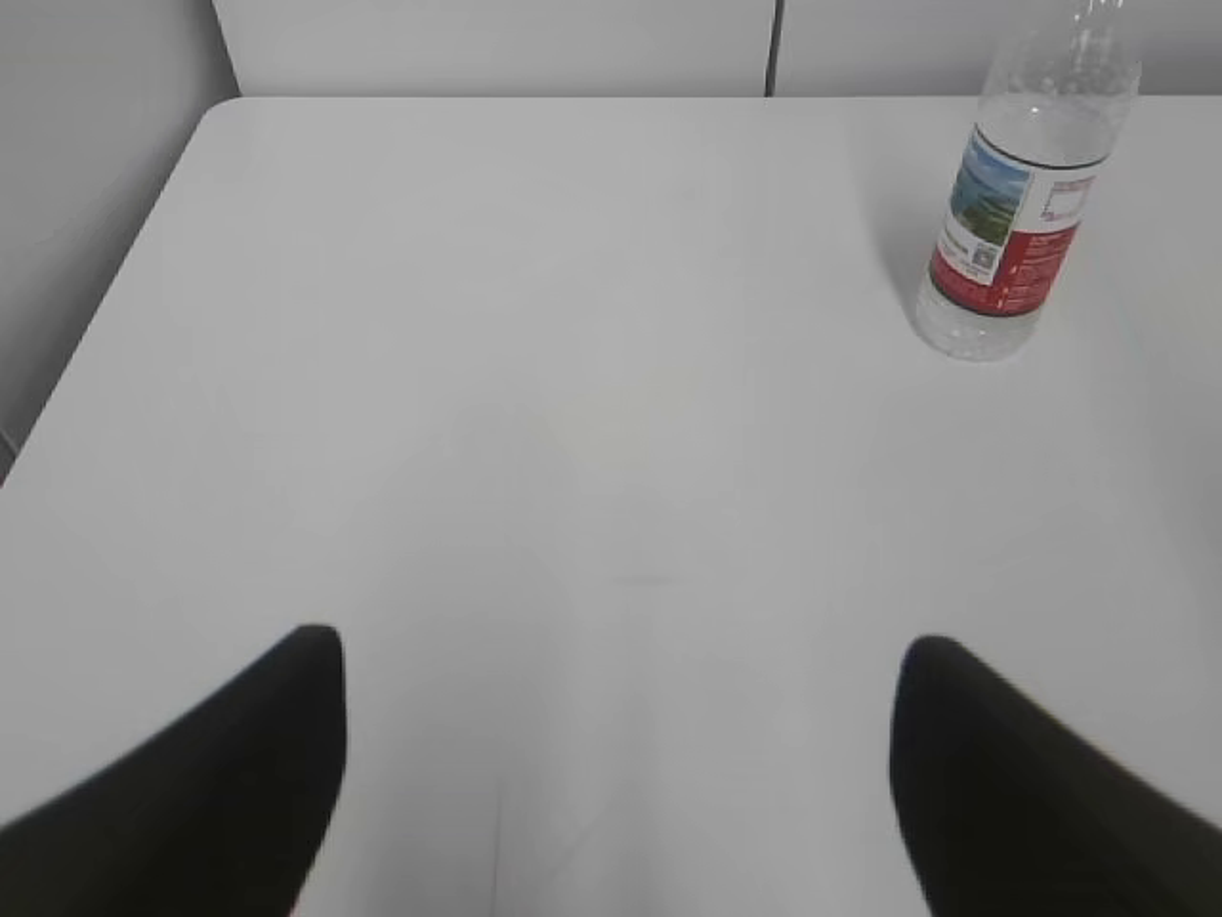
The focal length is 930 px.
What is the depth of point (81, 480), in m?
0.436
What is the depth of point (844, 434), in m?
0.450
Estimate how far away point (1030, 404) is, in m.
0.462
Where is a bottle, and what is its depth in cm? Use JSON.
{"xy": [1024, 211], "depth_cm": 41.8}
